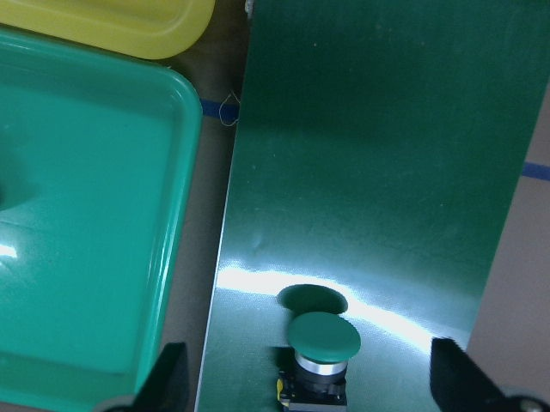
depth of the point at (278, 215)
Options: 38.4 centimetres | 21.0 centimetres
21.0 centimetres
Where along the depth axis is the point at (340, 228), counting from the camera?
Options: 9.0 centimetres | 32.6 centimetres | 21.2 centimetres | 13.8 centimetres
21.2 centimetres
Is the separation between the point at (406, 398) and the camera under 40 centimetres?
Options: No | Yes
Yes
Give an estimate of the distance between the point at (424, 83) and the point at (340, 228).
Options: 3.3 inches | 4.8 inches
3.3 inches
